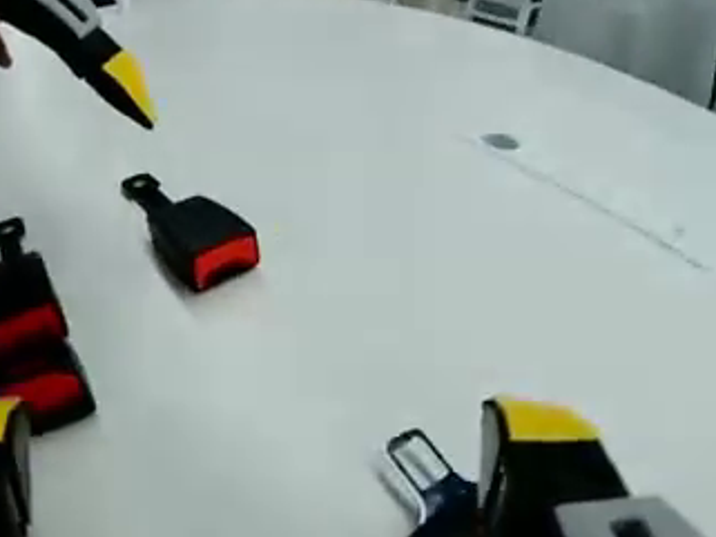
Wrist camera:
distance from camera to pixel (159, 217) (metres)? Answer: It's 0.289 metres away.
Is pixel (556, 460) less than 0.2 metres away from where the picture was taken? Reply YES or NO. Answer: YES.
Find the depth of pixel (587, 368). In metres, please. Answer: Looks like 0.258 metres.
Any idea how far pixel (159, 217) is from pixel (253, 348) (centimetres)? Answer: roughly 11.4 centimetres
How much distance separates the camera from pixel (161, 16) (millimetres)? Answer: Roughly 940 millimetres.
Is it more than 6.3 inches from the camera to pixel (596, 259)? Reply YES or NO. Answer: YES.
